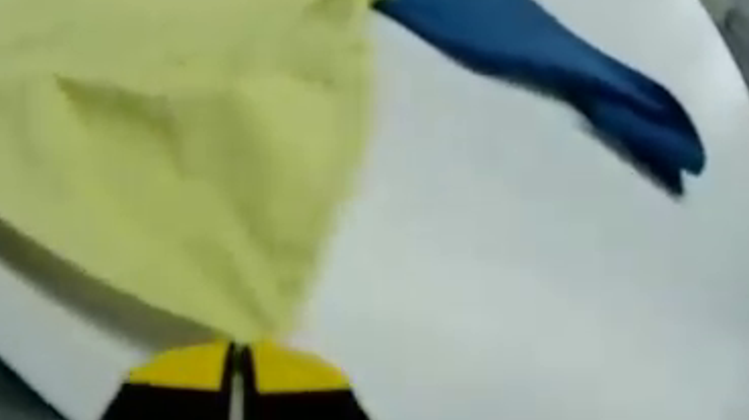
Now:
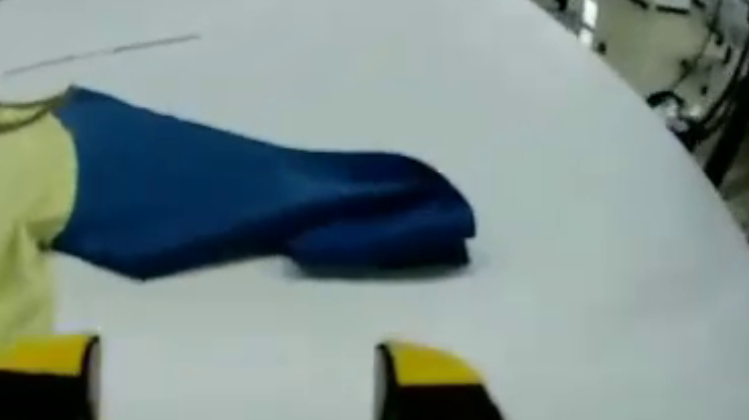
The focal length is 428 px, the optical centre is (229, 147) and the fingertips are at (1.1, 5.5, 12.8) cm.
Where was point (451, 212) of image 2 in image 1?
[690, 148]
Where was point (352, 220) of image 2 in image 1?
[630, 113]
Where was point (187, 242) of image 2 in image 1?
[518, 59]
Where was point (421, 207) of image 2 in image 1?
[672, 132]
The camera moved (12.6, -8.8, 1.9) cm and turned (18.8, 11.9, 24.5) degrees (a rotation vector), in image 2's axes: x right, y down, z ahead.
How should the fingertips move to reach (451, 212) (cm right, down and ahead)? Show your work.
In image 1: (690, 148)
Lens distortion: too large to triangulate
Depth ≈ 19.2 cm
Right of the camera ≈ 11.1 cm
Down from the camera ≈ 3.2 cm
Offset = (right, down, depth) - fingertips = (11.1, 3.2, 19.2) - (1.1, 5.5, 12.8) = (10.0, -2.3, 6.4) cm
Would the fingertips close on that exact spot? no
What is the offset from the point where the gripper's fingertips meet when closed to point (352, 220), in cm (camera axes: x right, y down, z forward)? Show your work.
In image 1: (630, 113)
Lens distortion: too large to triangulate
Depth ≈ 21.9 cm
Right of the camera ≈ 6.5 cm
Down from the camera ≈ 3.8 cm
Offset = (right, down, depth) - fingertips = (6.5, 3.8, 21.9) - (1.1, 5.5, 12.8) = (5.4, -1.7, 9.1) cm
Would the fingertips close on that exact spot? no
